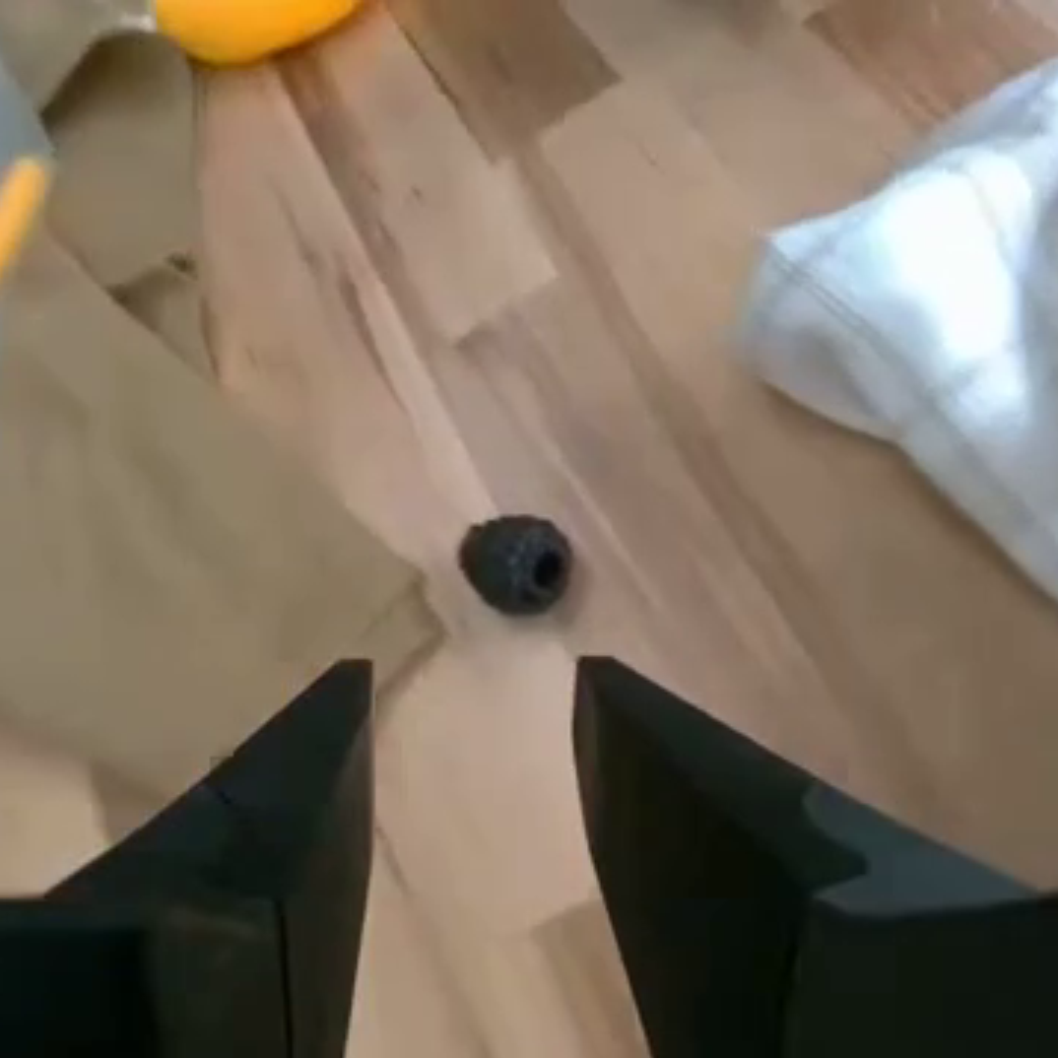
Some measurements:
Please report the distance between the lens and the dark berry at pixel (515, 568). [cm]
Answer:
21.0 centimeters
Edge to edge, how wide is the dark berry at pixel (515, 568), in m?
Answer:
0.025 meters
